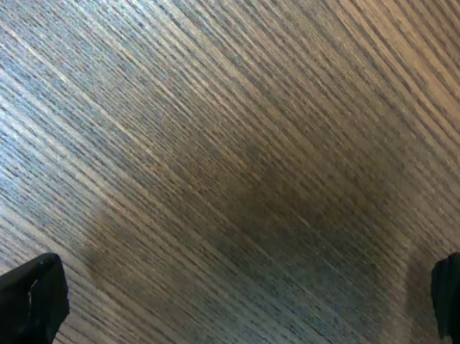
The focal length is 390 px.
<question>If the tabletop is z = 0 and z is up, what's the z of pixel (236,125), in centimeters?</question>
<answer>about 0.0 cm</answer>
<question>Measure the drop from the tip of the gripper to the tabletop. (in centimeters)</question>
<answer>about 1.6 cm</answer>
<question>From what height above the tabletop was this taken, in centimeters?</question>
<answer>about 10.5 cm</answer>
